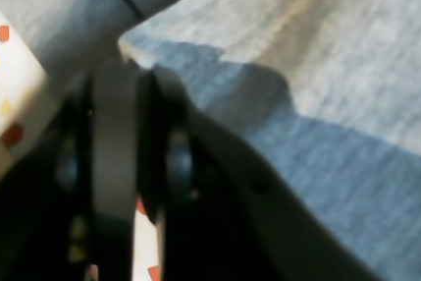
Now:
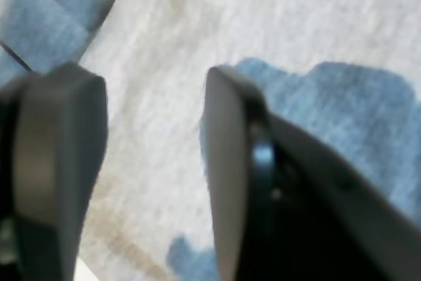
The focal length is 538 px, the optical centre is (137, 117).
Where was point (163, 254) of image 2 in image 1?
hidden
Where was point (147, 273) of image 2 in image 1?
hidden
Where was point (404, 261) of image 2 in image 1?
on the gripper
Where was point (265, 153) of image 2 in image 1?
on the gripper
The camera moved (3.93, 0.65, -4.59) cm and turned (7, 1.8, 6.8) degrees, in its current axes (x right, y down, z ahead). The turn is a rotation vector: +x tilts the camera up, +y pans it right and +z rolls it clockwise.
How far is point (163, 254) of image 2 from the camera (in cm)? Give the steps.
In image 1: hidden, so can't triangulate
Depth ≈ 21.3 cm
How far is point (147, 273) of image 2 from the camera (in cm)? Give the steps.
In image 1: hidden, so can't triangulate
Depth ≈ 21.6 cm
